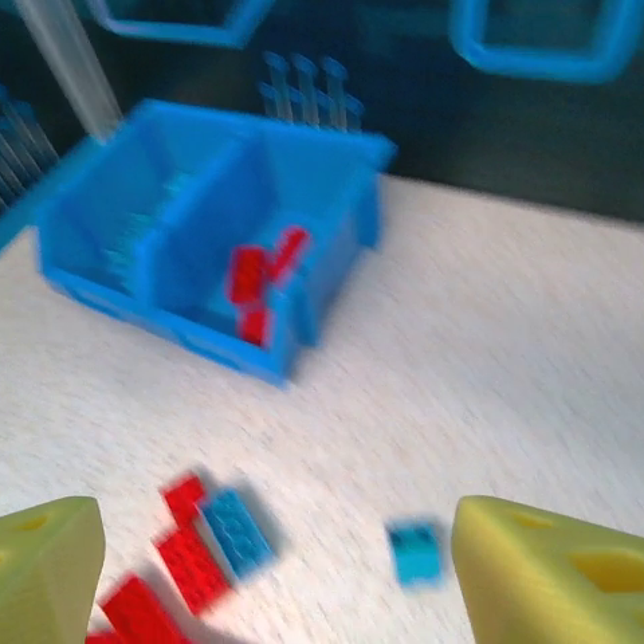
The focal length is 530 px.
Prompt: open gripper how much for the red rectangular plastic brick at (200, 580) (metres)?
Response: Something like 0.031 m.

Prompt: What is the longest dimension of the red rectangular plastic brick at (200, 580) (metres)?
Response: Roughly 0.060 m at its longest.

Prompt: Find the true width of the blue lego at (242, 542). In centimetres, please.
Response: About 3.2 cm across.

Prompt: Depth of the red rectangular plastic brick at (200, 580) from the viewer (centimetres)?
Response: Roughly 38.2 cm.

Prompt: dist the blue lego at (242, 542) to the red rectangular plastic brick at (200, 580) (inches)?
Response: roughly 1.6 in

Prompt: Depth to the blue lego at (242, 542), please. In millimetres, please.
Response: Depth: 390 mm.

